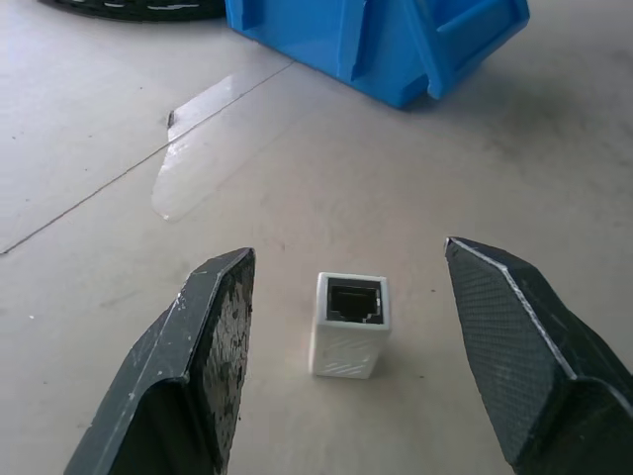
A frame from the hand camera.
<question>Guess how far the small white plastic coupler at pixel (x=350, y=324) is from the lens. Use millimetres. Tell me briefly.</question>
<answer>The small white plastic coupler at pixel (x=350, y=324) sits 104 mm from the camera.</answer>
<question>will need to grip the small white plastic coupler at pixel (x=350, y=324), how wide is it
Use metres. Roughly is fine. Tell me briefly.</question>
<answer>Width-wise, the small white plastic coupler at pixel (x=350, y=324) comes in at 0.02 m.</answer>
